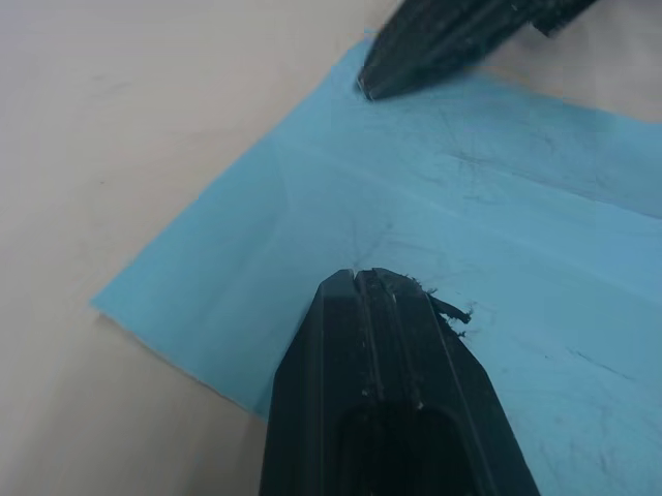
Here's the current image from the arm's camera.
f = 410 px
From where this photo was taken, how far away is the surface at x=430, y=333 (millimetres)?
It's 66 millimetres away.
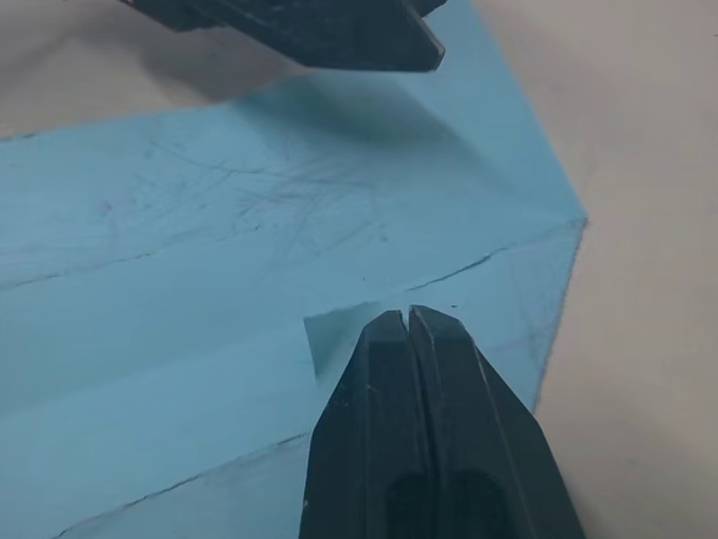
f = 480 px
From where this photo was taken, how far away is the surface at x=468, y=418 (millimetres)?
It's 64 millimetres away.
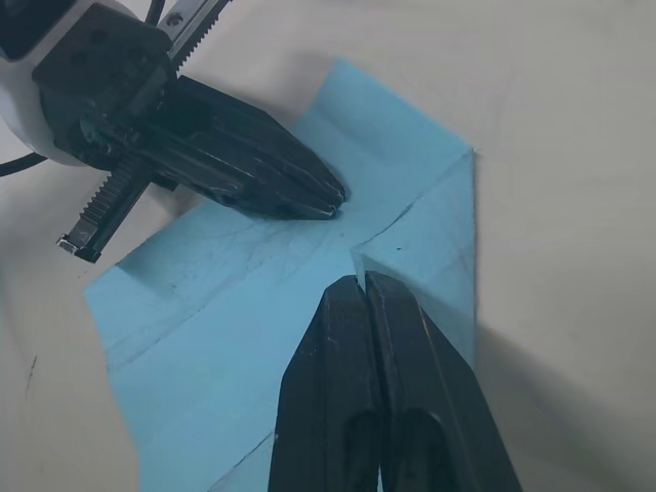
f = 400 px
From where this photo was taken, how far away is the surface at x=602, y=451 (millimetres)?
It's 83 millimetres away.
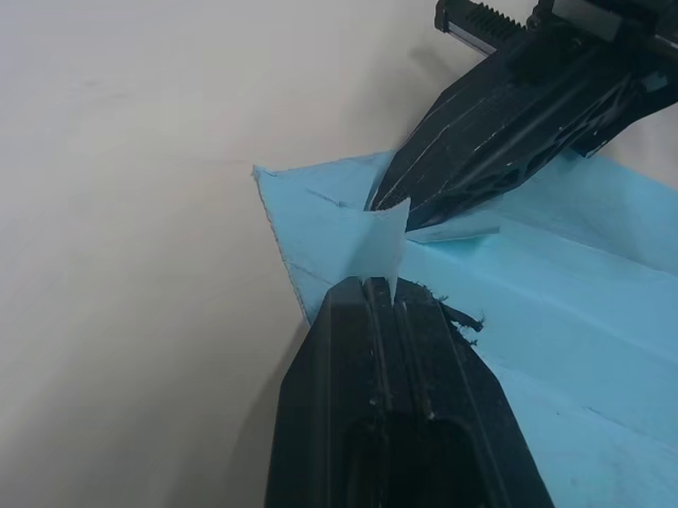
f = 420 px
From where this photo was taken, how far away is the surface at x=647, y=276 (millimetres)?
It's 125 millimetres away.
